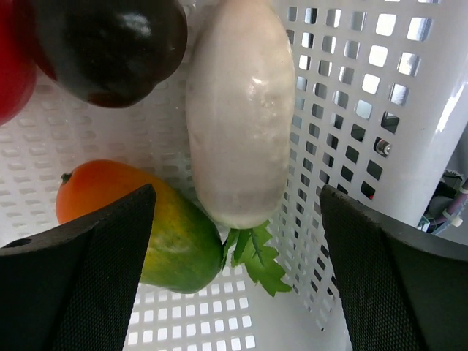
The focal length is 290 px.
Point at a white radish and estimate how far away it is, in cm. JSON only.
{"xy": [241, 82], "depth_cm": 12.7}
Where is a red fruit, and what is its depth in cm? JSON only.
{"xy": [17, 65], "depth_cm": 12.2}
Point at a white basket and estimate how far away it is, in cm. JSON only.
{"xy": [374, 58], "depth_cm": 11.1}
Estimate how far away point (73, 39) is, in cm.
10.2
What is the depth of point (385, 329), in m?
0.09
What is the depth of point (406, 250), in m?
0.08
